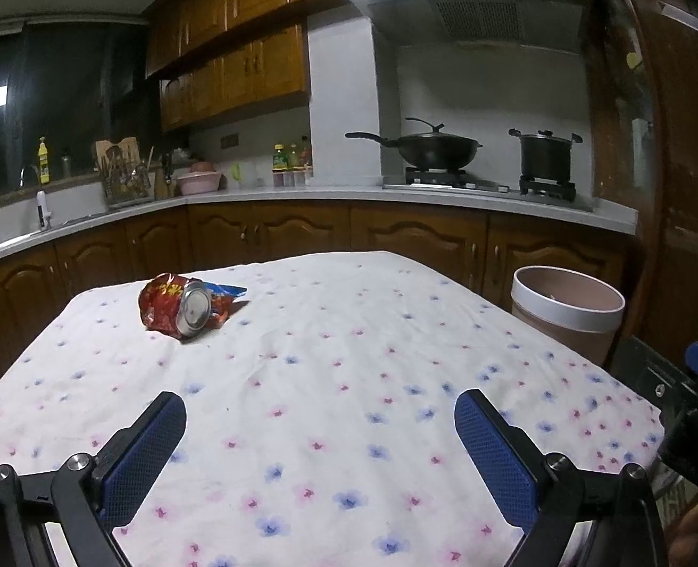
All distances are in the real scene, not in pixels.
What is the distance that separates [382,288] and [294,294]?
134 mm

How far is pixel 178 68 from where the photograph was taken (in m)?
1.535

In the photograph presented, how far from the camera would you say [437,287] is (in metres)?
0.491

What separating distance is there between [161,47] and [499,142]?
203.6cm

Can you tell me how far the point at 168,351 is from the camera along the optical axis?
31.8 cm

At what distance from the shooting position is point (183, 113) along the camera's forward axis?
1672 millimetres

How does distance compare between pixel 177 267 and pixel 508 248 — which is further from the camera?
pixel 177 267

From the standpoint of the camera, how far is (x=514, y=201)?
85.3cm

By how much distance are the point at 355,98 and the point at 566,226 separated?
0.972 meters

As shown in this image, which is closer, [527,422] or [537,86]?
[527,422]

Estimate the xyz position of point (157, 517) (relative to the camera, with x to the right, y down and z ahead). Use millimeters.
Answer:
(-110, 139, 133)

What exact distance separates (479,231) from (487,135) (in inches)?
26.11

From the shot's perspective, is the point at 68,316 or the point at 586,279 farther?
the point at 586,279

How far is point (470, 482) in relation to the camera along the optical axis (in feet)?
0.551

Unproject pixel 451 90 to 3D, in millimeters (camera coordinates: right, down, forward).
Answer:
(490, -883, 1270)

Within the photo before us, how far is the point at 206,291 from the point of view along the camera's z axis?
370 mm

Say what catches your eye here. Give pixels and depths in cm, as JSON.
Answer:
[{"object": "bin", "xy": [567, 317], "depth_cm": 36.8}, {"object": "wok", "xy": [434, 150], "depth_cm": 110.7}, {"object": "pot", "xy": [545, 155], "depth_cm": 94.1}, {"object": "crushed can", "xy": [193, 313], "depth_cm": 35.0}, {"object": "counter", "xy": [280, 192], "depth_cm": 119.2}, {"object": "red snack wrapper", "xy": [161, 302], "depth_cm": 36.2}]

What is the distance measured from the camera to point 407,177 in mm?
1183
